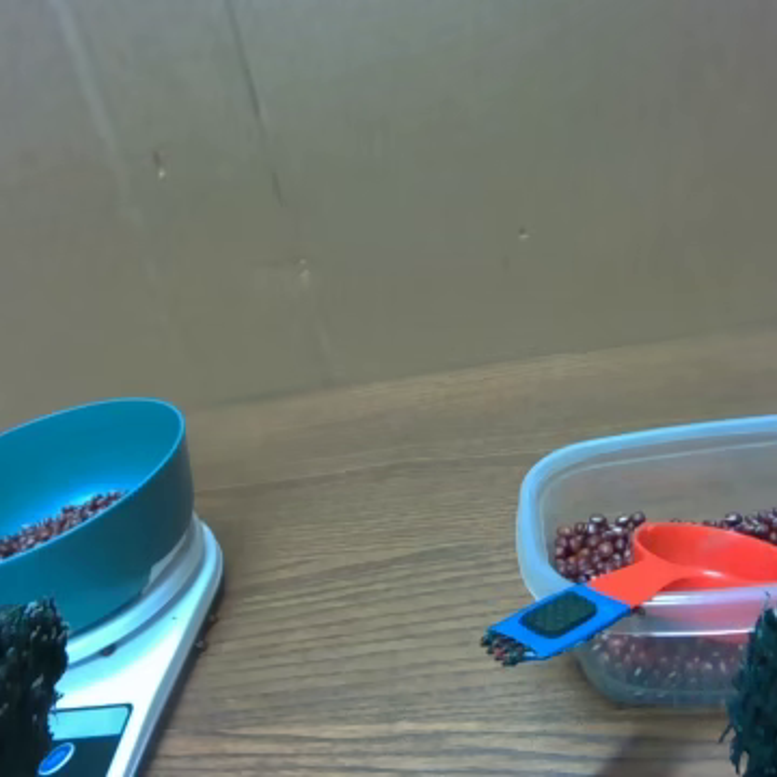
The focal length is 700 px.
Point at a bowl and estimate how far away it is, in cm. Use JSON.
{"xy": [104, 445], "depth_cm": 44.5}
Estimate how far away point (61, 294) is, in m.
0.66
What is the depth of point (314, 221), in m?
0.60
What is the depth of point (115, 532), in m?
0.32
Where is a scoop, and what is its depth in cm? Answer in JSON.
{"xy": [696, 557], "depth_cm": 28.2}
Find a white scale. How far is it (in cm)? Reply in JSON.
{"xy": [128, 657], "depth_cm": 34.8}
